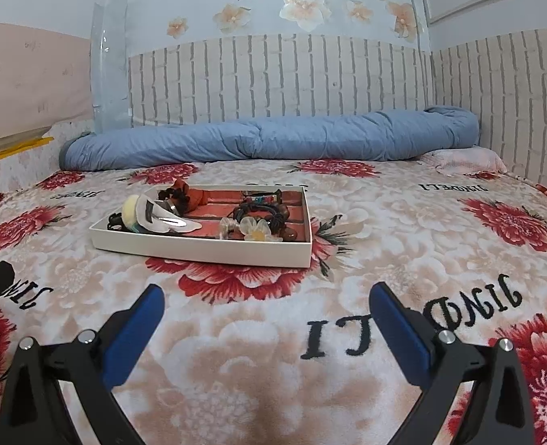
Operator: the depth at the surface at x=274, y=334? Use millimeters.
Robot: around 204mm
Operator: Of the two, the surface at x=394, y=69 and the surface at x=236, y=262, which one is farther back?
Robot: the surface at x=394, y=69
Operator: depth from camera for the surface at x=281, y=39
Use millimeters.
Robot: around 1058mm
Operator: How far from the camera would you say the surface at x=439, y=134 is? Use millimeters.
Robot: around 786mm
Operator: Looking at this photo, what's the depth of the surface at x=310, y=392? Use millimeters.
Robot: around 146mm
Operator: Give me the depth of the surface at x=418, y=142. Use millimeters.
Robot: around 820mm
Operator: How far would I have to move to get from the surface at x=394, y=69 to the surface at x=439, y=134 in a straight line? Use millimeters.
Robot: around 605mm
